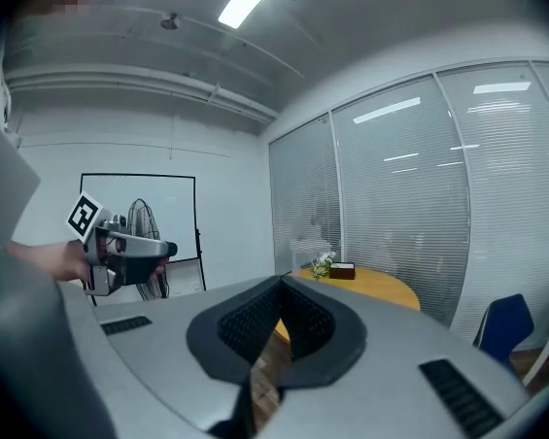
What depth would a depth sensor at the camera report for the spot at pixel [280, 195]?
a) 2.06 metres
b) 4.52 metres
-> a) 2.06 metres
From where the camera sits, does the spot at pixel [345, 242] lie nearer than the spot at pixel [291, 175]?
a) Yes
b) No
-> a) Yes
Depth to the spot at pixel [302, 246], please.
a) 3.07 metres
b) 1.82 metres
-> b) 1.82 metres
Estimate how far from the lens the spot at pixel [186, 268] is.
a) 1.72 metres
b) 1.02 metres
c) 0.60 metres
d) 0.36 metres
-> a) 1.72 metres
Is the spot at pixel [309, 224] nearer than 4 metres to the camera or not?
a) Yes
b) No
-> a) Yes
If you stretched a string from the spot at pixel [369, 155] straight to the spot at pixel [345, 242], how long would it be?
a) 3.00 metres
b) 1.61 metres
c) 0.86 metres
d) 5.61 metres
-> c) 0.86 metres
